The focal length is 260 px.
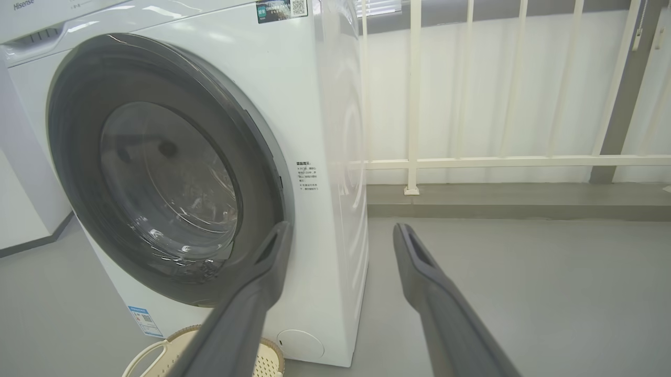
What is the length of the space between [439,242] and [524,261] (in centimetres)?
26.7

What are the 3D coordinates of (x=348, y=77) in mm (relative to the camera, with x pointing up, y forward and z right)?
(216, 499, 31)

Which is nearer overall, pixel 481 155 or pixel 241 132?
pixel 241 132

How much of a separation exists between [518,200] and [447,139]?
378 millimetres

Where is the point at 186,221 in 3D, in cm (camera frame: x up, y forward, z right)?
(-6.8, 49.8, -28.7)

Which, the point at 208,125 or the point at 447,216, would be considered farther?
the point at 447,216

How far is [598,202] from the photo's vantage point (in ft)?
3.079

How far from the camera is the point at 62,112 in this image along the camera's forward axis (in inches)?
15.98

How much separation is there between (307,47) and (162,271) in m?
0.487

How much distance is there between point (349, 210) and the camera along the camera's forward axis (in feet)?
1.743

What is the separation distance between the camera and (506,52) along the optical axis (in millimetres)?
942

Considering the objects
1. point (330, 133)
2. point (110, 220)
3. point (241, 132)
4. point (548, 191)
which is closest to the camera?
point (241, 132)

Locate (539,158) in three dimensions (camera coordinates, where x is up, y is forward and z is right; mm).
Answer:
(118, 1010, 835)

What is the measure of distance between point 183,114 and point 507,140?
1149 millimetres

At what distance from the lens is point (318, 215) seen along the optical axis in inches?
15.84

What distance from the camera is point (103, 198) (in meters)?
0.493

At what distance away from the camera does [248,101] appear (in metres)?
0.355

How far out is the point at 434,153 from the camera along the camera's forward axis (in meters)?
1.142

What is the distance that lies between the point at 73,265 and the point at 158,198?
1.017 m

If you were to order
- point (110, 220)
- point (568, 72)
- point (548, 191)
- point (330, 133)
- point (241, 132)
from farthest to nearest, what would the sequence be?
point (548, 191) > point (568, 72) > point (110, 220) > point (330, 133) > point (241, 132)

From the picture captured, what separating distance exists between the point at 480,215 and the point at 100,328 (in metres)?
1.381

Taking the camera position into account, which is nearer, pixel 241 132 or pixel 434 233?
pixel 241 132

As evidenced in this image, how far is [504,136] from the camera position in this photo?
103.4cm
